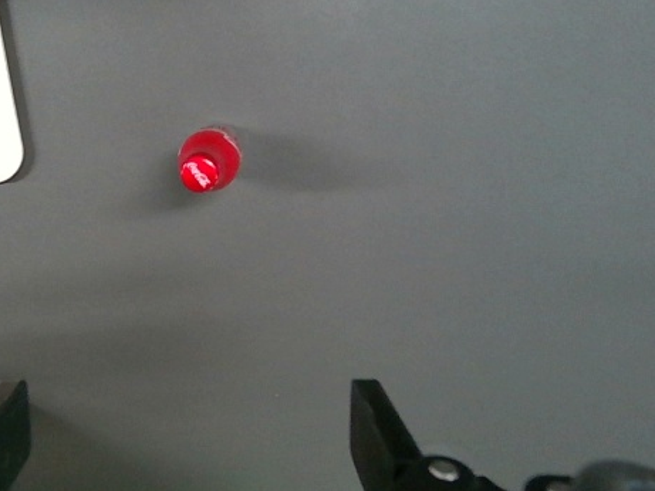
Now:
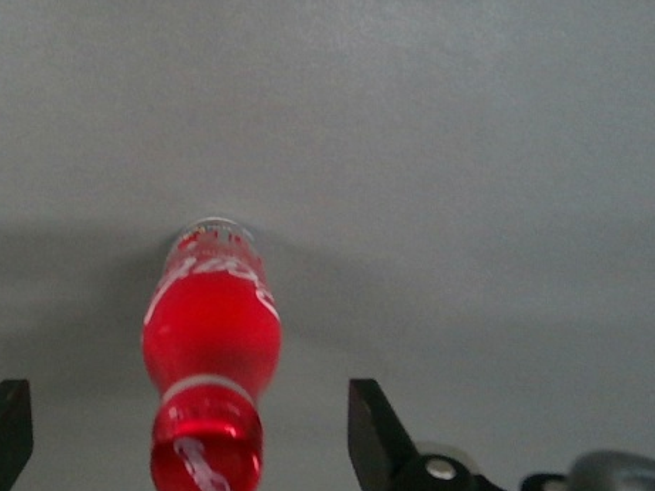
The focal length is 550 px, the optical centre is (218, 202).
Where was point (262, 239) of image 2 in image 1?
[240, 132]
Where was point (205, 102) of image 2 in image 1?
[199, 62]
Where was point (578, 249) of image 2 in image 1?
[419, 115]
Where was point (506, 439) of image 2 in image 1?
[396, 231]
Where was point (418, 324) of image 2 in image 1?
[333, 169]
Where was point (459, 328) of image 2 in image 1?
[357, 169]
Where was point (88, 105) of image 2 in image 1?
[139, 72]
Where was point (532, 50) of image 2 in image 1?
[373, 8]
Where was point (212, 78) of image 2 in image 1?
[201, 49]
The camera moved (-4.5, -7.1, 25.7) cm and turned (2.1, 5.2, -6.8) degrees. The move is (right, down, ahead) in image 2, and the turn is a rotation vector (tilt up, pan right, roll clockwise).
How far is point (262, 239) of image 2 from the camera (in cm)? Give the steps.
Match in image 1: (240, 132)
Lens distortion: small
With the camera's turn undone = (240, 132) rotated by (-2.1, -5.2, 6.8) degrees = (197, 153)
Parallax in y = 153 − 239 = -86 px
Pixels from centre = 153 − 202 = -49 px
Depth = (focal length × move down − pixels from centre × move ahead) ÷ parallax = (550 × (-7.1) − (-49) × 25.7) ÷ (-86) = (-3905 − (-1259.3)) ÷ (-86) = -2645.7 ÷ (-86) = 30.8 cm
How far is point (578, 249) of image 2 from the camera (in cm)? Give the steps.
Match in image 1: (419, 115)
Lens distortion: small
With the camera's turn undone = (419, 115) rotated by (-2.1, -5.2, 6.8) degrees = (371, 158)
Parallax in x = 371 − 578 = -207 px
Pixels from centre = 371 − 218 = 153 px
Depth = (focal length × move right − pixels from centre × move ahead) ÷ parallax = (550 × (-4.5) − 153 × 25.7) ÷ (-207) = (-2475 − 3932.1) ÷ (-207) = -6407.1 ÷ (-207) = 31.0 cm
